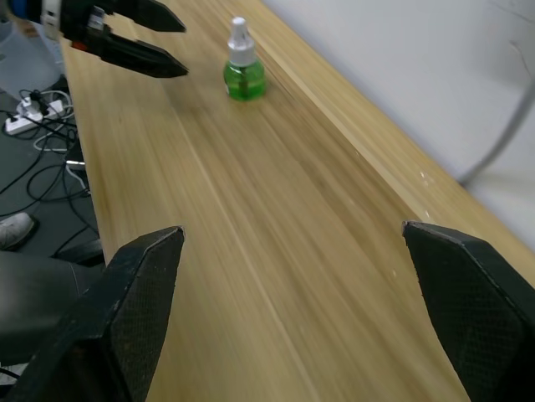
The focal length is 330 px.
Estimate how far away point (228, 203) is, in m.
0.28
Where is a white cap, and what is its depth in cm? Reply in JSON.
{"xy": [242, 54], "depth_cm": 32.2}
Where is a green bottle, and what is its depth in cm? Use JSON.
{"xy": [244, 74], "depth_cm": 33.9}
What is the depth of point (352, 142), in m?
0.32
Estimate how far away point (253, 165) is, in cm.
30.3
